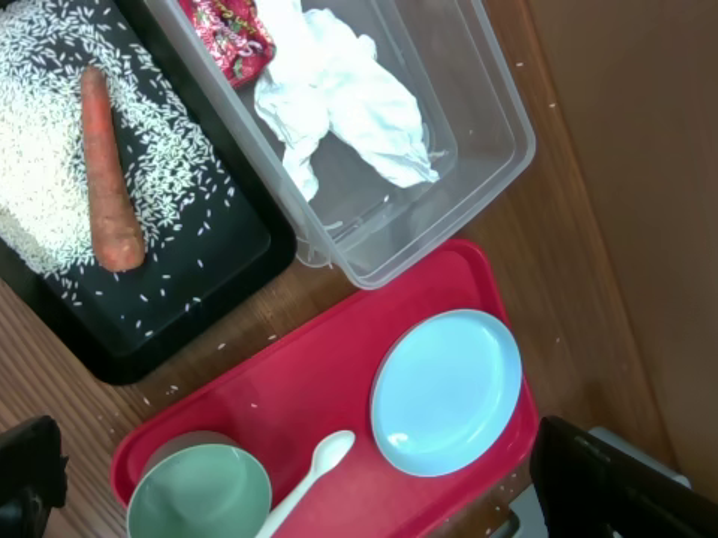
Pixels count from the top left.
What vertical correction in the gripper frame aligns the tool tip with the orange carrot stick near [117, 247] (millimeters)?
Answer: Down 64 millimetres
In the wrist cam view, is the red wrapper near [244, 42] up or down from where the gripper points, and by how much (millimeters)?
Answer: Up 67 millimetres
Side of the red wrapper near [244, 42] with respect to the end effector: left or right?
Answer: Left
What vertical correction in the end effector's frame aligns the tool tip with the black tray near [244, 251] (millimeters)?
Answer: Down 95 millimetres
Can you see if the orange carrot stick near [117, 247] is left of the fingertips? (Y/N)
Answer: Y
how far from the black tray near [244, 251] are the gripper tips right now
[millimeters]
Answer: 326 millimetres
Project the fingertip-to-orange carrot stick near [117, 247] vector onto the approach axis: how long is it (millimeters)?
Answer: 244 millimetres
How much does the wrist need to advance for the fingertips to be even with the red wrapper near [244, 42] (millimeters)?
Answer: 319 millimetres
